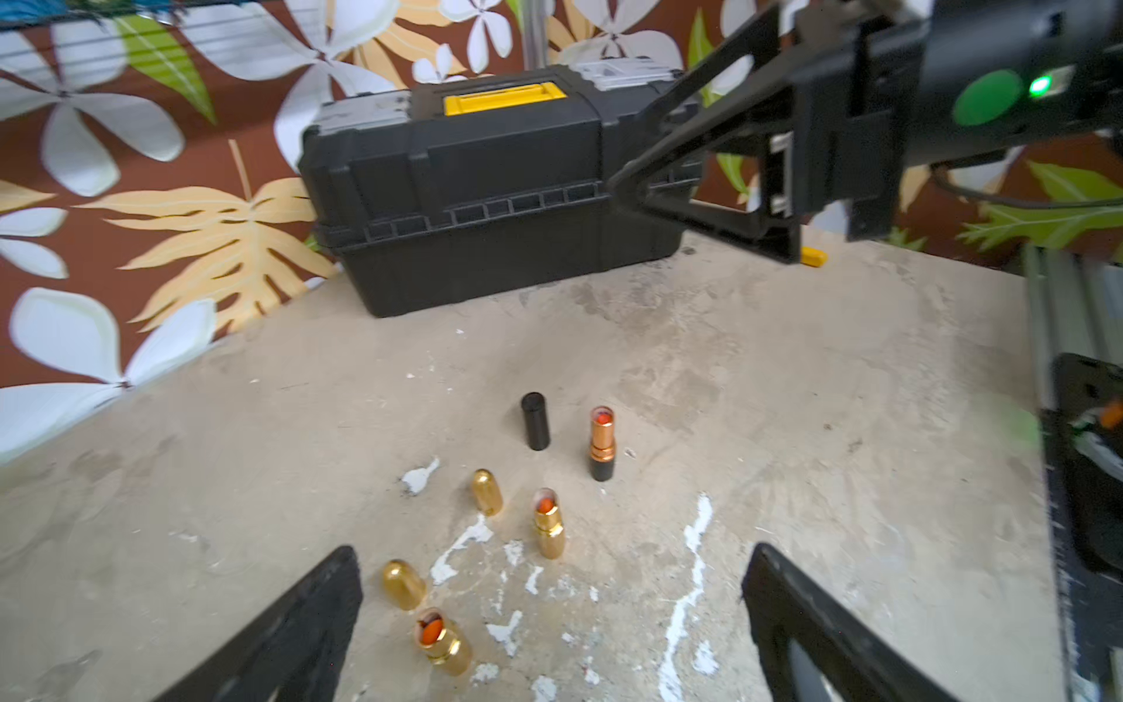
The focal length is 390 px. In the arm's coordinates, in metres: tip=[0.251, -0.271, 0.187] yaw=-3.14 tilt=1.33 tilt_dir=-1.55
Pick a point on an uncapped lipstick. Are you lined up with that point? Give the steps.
Uncapped lipstick: pixel (600, 443)
Where the gripper would land, going straight down: below the picture
Error right in the picture ≈ 0.021 m
Error up in the picture ≈ 0.127 m
Picture right, in the arm's axes = (cos(yaw), sin(yaw)) = (cos(-3.14), sin(-3.14)) = (-1.000, -0.002)
Picture up, in the arm's axes = (-sin(yaw), cos(yaw)) = (0.002, -1.000)
Move = error right × picture right + error up × picture up = 0.021 × (-1.000, -0.002) + 0.127 × (0.002, -1.000) = (-0.021, -0.127) m
Goal = tip + move = (0.251, -0.271) + (-0.021, -0.127) = (0.230, -0.398) m
Distance to move = √((-0.021)² + (-0.127)²) = 0.129 m
Lined up (within 0.02 m)? 0.129 ≥ 0.02, so no
